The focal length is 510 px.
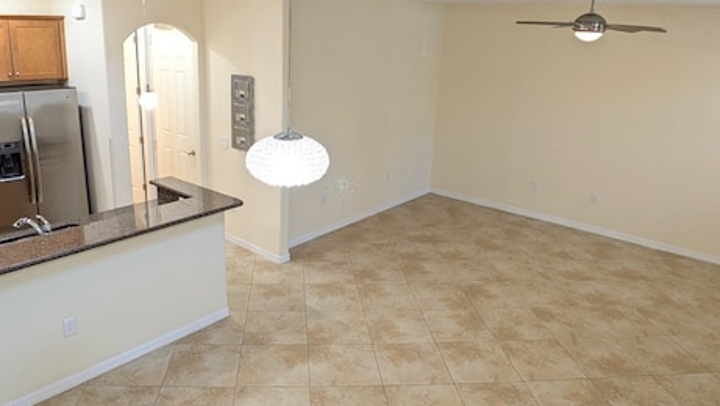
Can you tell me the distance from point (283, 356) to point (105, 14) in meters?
3.33

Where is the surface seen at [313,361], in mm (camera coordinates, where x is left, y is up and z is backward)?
(339, -1110, -3681)

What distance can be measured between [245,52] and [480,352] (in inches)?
131

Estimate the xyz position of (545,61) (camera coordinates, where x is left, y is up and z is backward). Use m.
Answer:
(-2.20, 1.70, -6.25)

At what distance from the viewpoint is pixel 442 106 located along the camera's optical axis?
722 cm

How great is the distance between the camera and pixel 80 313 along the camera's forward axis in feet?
10.5

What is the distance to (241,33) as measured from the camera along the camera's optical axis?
4777 mm

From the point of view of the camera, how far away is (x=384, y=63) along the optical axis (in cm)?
604

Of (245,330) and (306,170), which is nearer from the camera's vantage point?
(306,170)

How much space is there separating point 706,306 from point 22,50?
6.74 metres

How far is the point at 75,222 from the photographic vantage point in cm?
354

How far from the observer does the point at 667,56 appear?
18.0ft

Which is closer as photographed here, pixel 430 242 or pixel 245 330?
pixel 245 330

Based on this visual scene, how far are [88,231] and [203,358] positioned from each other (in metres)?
1.19

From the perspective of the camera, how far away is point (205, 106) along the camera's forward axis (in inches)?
209

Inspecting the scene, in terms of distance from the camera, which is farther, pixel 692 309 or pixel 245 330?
pixel 692 309

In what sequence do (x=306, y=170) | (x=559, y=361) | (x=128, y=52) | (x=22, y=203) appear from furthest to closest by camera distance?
(x=128, y=52) > (x=22, y=203) > (x=559, y=361) > (x=306, y=170)

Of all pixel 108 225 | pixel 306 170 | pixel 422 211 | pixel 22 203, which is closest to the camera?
pixel 306 170

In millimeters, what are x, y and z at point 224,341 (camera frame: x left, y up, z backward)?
(1020, -1025, -3834)

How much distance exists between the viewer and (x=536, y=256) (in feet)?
18.6

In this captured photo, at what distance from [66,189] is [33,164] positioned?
16.6 inches

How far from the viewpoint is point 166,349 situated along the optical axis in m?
3.69

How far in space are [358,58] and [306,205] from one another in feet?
5.64
